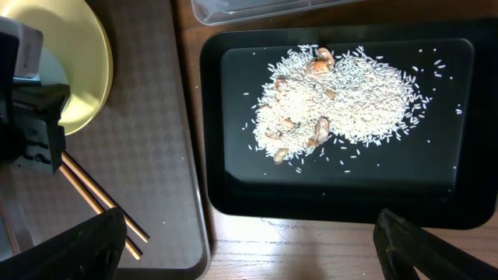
right shift needed to reach the yellow plate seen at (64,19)? (Y/N)
Answer: N.
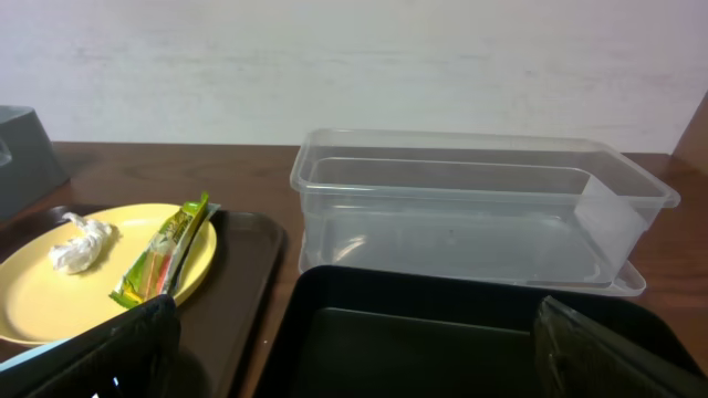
right shift needed to reach the yellow plate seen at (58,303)? (Y/N)
Answer: N.
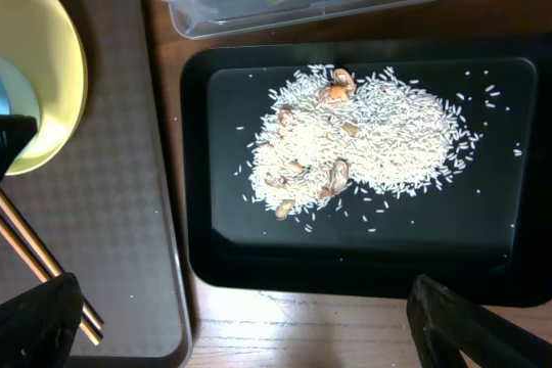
right shift needed to reach the yellow plate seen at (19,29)? (Y/N)
Answer: N.
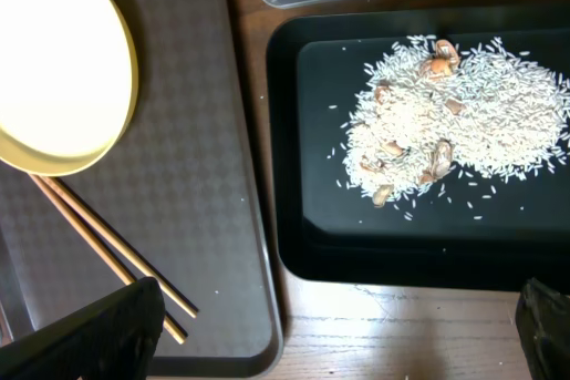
right shift needed to reach the yellow plate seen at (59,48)? (Y/N)
Answer: N.
